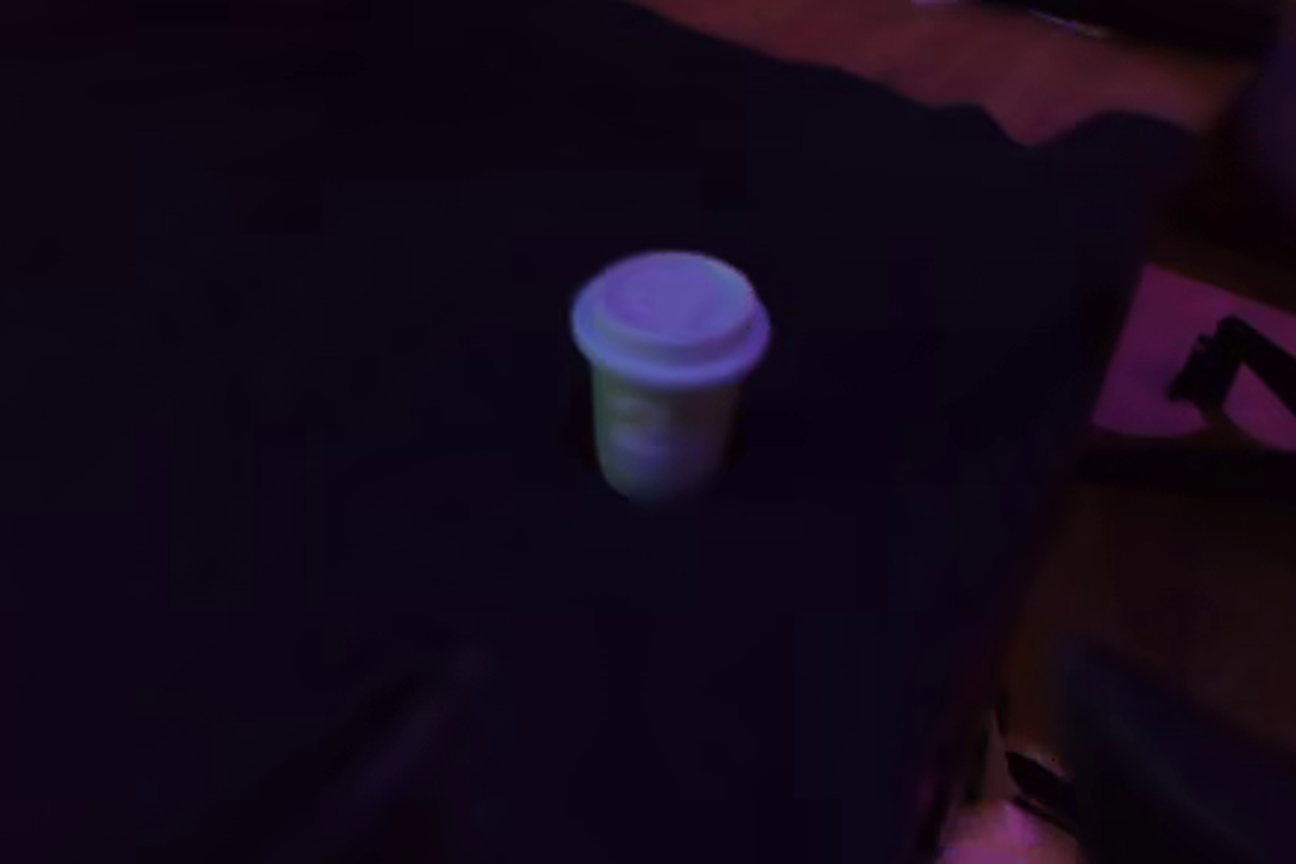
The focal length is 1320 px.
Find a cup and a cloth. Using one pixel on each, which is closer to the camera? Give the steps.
Cup: pixel (671, 324), depth ≈ 23.7 cm
Cloth: pixel (192, 198), depth ≈ 32.6 cm
Compare the depths: 23.7 < 32.6
Closer to the camera: cup
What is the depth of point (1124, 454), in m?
1.385
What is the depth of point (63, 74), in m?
0.364
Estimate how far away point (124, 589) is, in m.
0.231
